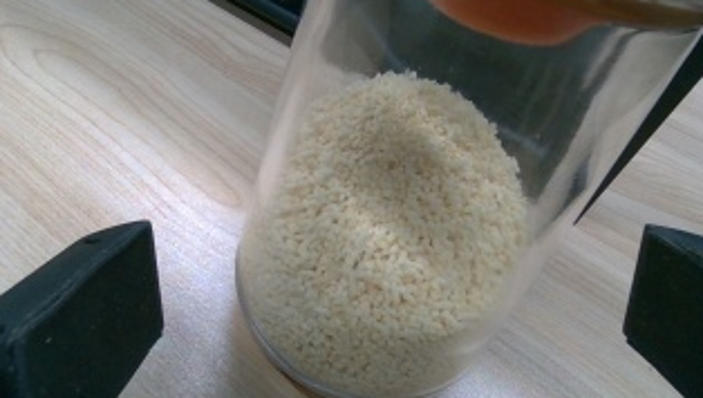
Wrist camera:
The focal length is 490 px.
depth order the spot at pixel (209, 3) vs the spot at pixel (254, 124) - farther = spot at pixel (209, 3)
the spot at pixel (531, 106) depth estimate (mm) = 48
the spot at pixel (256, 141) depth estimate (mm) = 107
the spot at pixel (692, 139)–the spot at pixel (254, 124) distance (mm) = 145
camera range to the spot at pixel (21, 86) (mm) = 101
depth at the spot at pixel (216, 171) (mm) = 98
